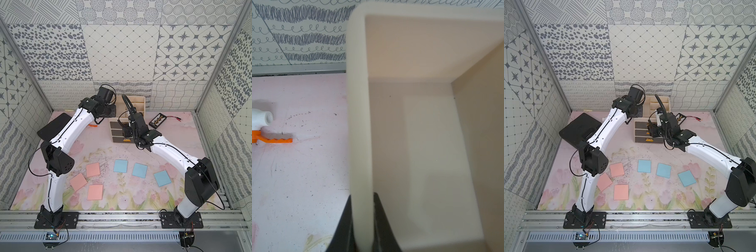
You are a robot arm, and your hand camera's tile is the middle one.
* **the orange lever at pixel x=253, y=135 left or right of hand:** left
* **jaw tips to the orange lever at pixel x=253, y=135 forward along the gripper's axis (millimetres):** 189
